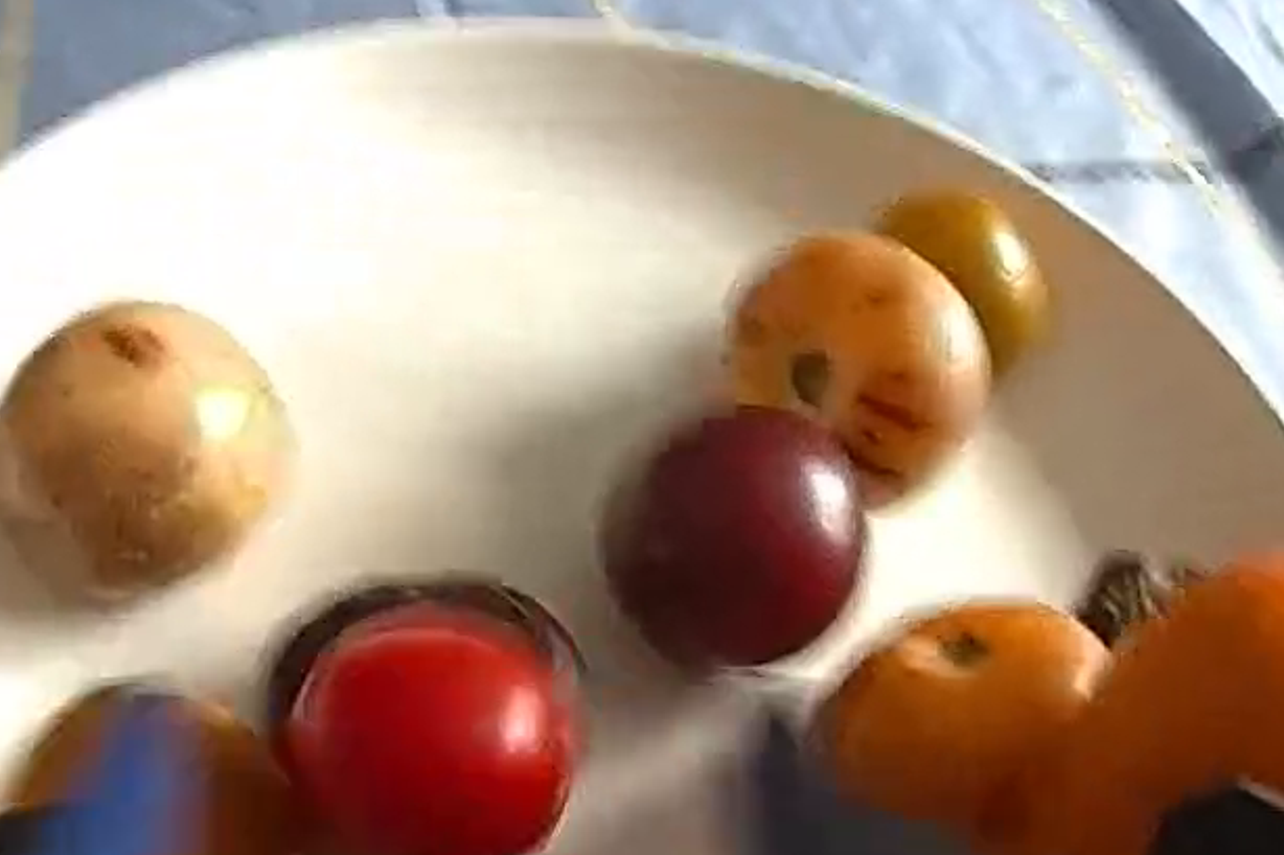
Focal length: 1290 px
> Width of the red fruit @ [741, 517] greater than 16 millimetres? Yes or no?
Yes.
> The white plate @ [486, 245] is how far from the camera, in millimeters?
252
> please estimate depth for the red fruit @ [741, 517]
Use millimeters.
176
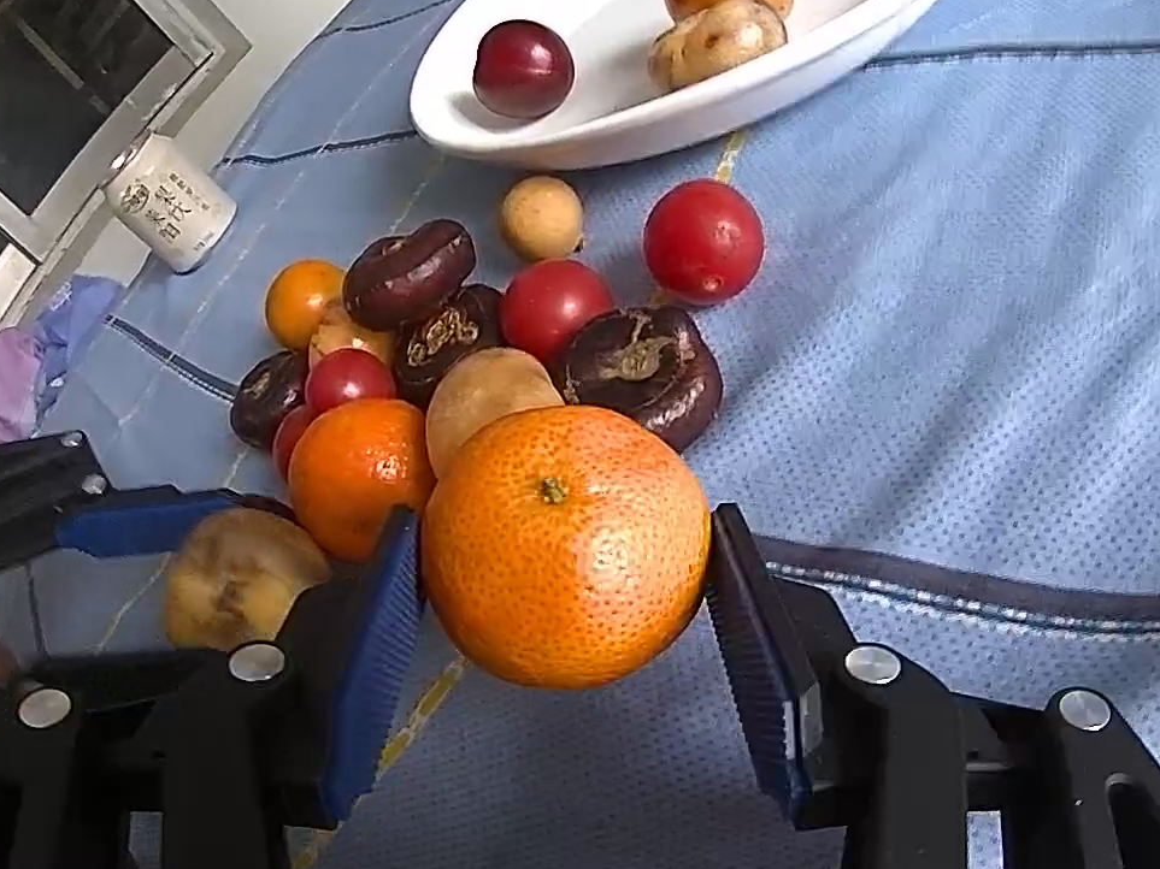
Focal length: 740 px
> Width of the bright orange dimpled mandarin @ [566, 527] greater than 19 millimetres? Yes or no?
Yes.
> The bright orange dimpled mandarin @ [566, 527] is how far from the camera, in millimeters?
101
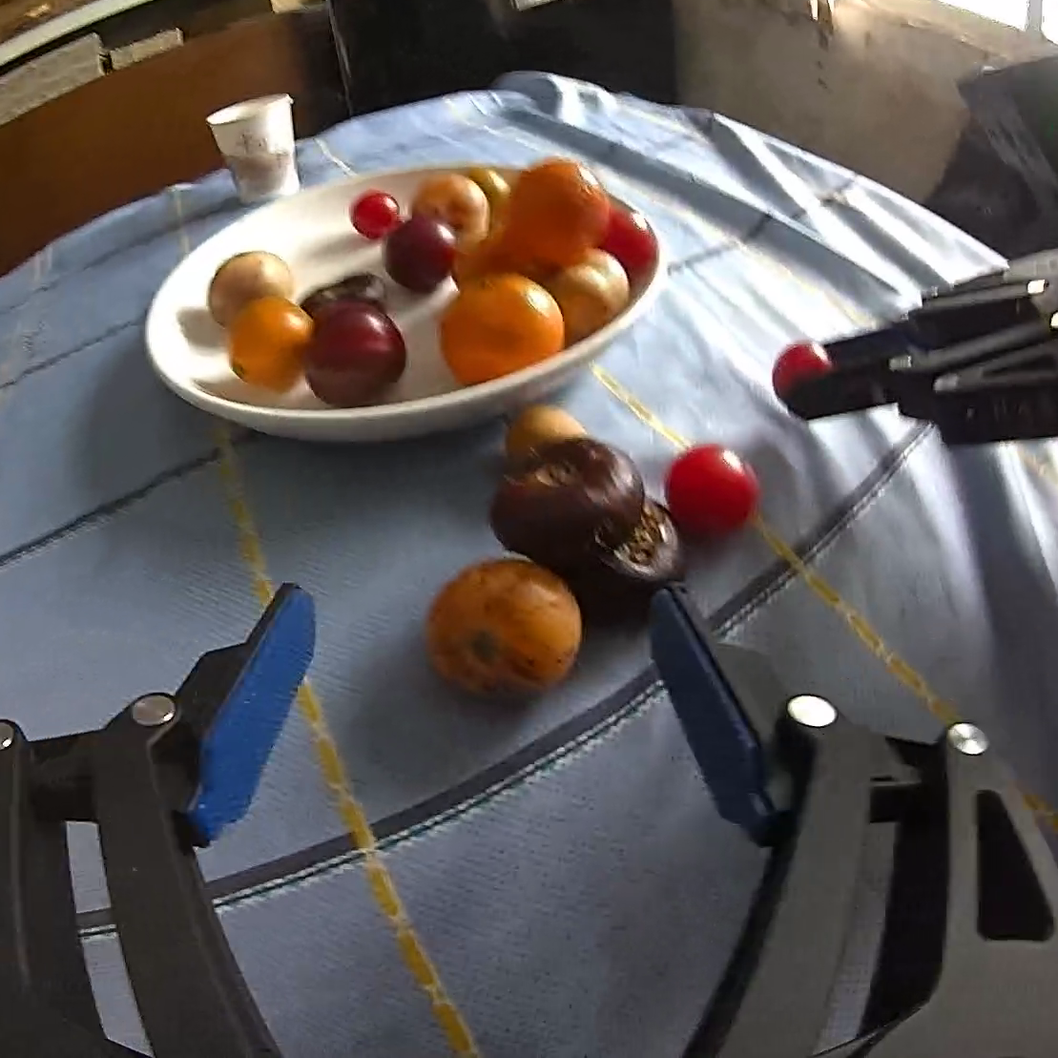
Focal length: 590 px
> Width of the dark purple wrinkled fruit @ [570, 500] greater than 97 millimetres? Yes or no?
No.
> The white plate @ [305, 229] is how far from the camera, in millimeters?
347
